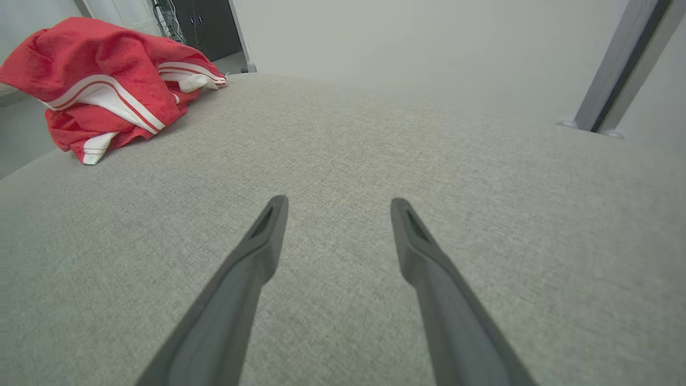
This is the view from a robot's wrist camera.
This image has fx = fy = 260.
Looking at this photo, is point <449, 134> or point <179, 197> farther from where the picture was taken? -> Point <449, 134>.
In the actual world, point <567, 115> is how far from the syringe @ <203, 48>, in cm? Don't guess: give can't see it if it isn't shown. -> can't see it
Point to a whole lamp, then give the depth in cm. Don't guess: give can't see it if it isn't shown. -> can't see it
